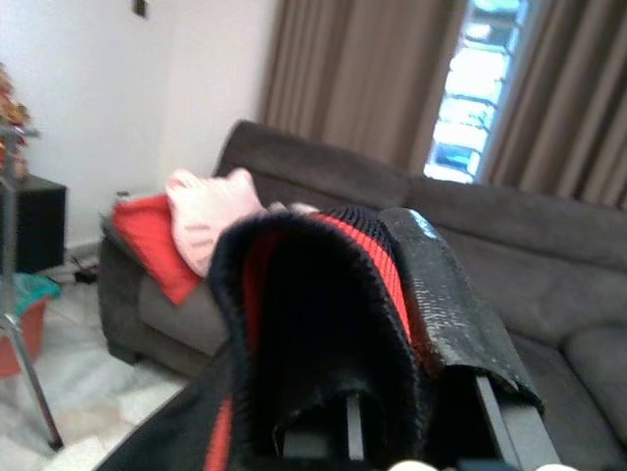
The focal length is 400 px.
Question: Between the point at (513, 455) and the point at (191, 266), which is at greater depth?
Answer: point at (191, 266)

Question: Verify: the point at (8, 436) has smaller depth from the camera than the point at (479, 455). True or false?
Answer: False.

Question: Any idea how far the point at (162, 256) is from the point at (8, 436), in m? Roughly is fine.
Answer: 0.58

